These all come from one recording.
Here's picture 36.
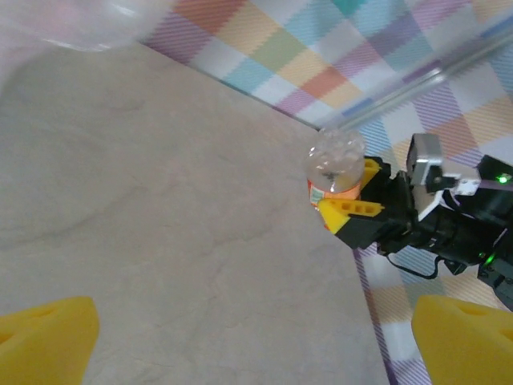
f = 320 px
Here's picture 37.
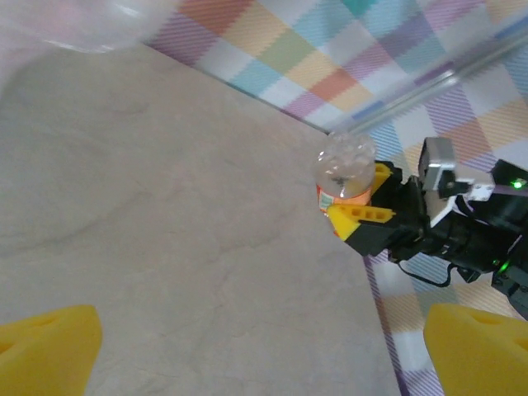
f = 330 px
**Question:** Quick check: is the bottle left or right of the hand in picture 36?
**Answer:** right

